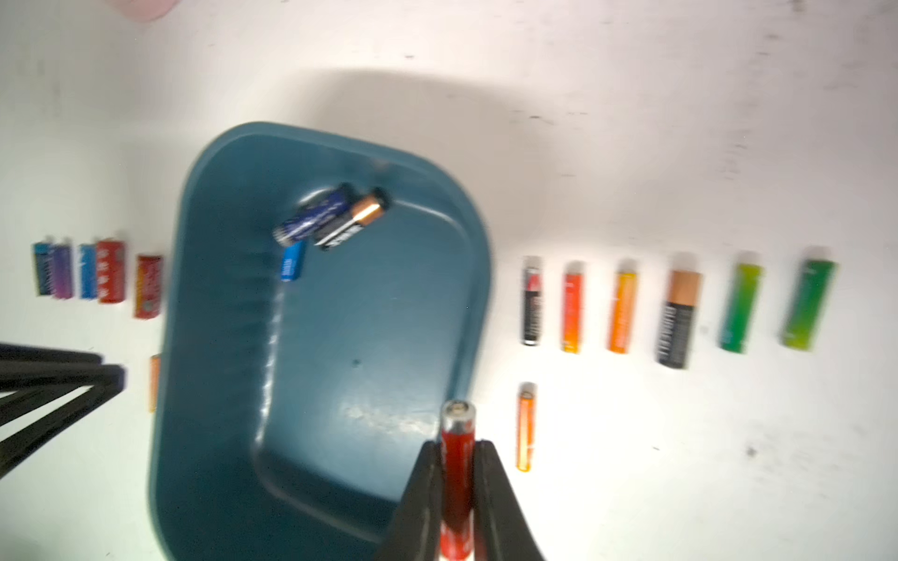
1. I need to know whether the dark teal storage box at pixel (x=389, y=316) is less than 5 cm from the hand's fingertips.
no
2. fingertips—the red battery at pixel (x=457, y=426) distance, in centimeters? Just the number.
1.9
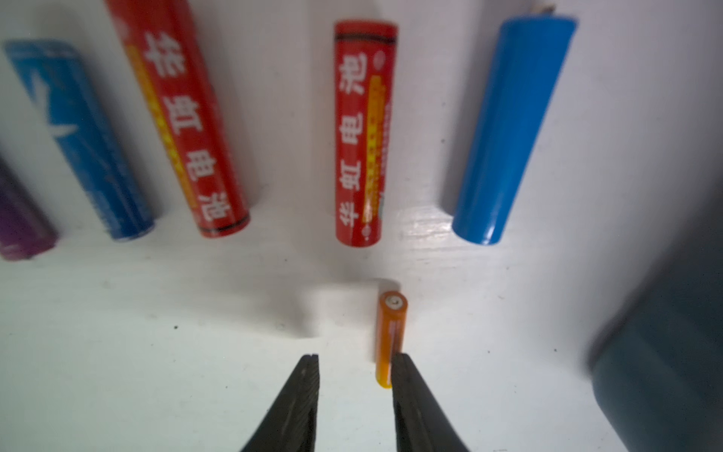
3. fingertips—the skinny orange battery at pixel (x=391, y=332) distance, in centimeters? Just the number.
1.8
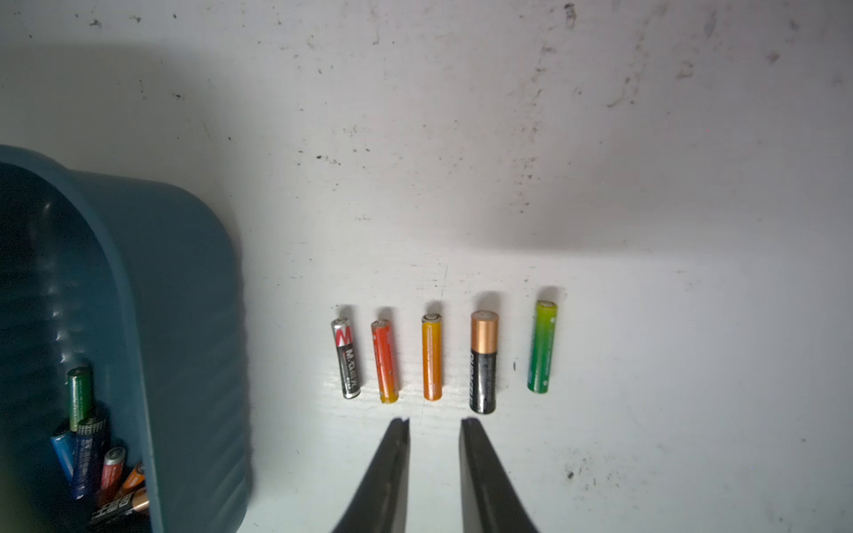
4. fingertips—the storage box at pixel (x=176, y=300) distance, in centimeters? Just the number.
11.9
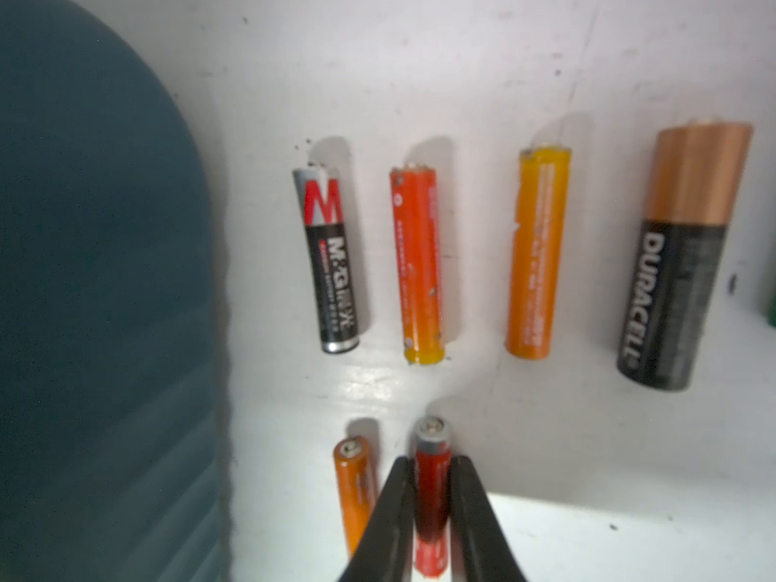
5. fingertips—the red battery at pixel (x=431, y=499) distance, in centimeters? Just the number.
0.8
